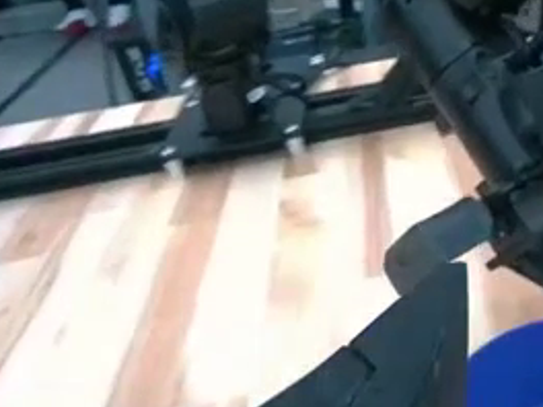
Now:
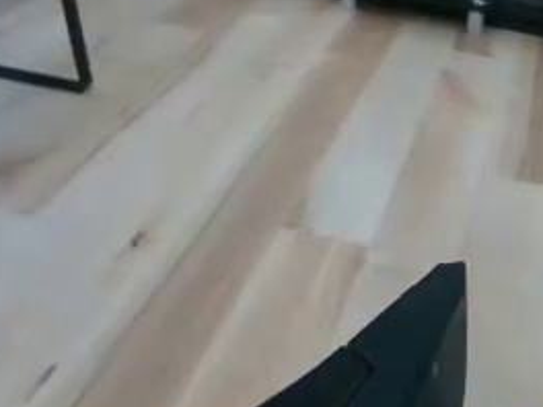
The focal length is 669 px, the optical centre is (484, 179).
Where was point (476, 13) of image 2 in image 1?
[293, 139]
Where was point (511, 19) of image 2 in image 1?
[327, 130]
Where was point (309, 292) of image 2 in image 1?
out of view
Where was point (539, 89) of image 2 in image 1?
[369, 185]
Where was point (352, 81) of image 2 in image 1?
[199, 245]
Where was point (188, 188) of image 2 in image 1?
out of view
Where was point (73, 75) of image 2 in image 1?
out of view
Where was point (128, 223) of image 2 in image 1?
out of view
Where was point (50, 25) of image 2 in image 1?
out of view
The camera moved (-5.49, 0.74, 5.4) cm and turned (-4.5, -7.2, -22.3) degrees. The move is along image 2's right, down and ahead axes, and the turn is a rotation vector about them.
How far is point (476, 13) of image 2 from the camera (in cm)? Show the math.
Same point in image 1: (293, 139)
Lens distortion: small
With the camera's turn undone = (293, 139) rotated by (4.5, 7.2, 22.3) degrees = (416, 36)
Shift in x = 416 - 476 = -60 px
Pixels from centre = 416 - 484 = -68 px
Depth = (focal length * move right - pixels from centre * move ahead) / shift = (669 * (-5.49) - (-68) * 5.4) / (-60) = (-3672.81 - (-367.2)) / (-60) = -3305.61 / (-60) = 55.1 cm
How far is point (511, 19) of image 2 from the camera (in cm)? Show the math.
Same point in image 1: (327, 130)
Lens distortion: small
With the camera's turn undone = (327, 130) rotated by (4.5, 7.2, 22.3) degrees = (450, 40)
Shift in x = 450 - 511 = -61 px
Pixels from centre = 450 - 484 = -34 px
Depth = (focal length * move right - pixels from centre * move ahead) / shift = (669 * (-5.49) - (-34) * 5.4) / (-61) = (-3672.81 - (-183.6)) / (-61) = -3489.21 / (-61) = 57.2 cm
